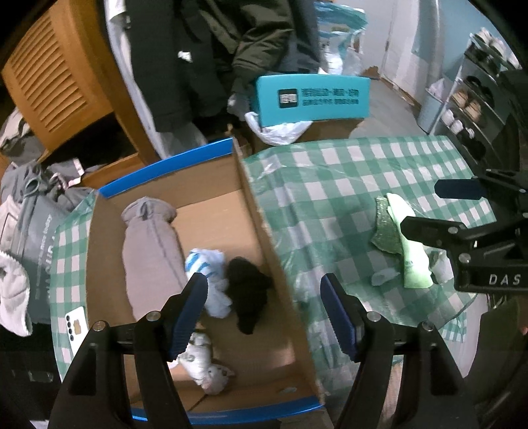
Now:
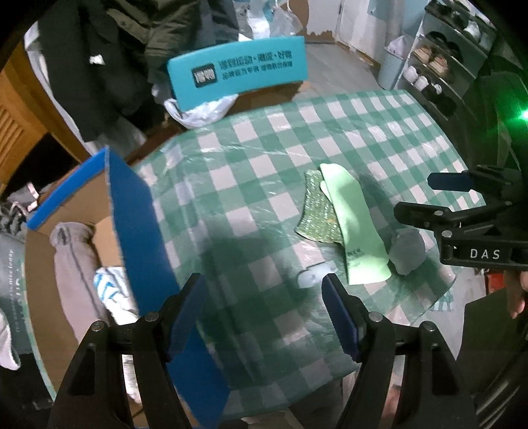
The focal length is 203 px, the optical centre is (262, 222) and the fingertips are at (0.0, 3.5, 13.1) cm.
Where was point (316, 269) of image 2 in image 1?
[384, 272]
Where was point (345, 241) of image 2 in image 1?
[404, 253]
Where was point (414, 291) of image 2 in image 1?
[448, 298]
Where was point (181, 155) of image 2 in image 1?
[279, 164]
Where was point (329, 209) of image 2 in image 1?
[393, 228]
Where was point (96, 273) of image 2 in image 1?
[191, 252]
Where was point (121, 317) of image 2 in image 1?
[214, 297]
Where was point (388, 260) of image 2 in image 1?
[431, 272]
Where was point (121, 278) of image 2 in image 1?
[217, 260]
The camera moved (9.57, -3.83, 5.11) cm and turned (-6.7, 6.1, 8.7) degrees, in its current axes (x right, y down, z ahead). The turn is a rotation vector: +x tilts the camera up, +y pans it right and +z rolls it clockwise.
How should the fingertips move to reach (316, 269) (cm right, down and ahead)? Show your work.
Same point in image 1: (384, 272)
Lens distortion: too large to triangulate
Depth ~ 22.7 cm
Right of the camera ~ 6.3 cm
Down from the camera ~ 5.5 cm
From the fingertips = (right, down, depth) - fingertips = (6.3, 5.5, 22.7) - (0.0, 3.5, 13.1) = (6.3, 2.0, 9.6) cm
Between the fingers? no
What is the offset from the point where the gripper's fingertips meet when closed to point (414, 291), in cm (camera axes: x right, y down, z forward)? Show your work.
Same point in image 1: (448, 298)
Lens distortion: too large to triangulate
Depth ~ 20.2 cm
Right of the camera ~ 20.3 cm
Down from the camera ~ 9.3 cm
From the fingertips = (right, down, depth) - fingertips = (20.3, 9.3, 20.2) - (0.0, 3.5, 13.1) = (20.3, 5.8, 7.1) cm
Between the fingers? no
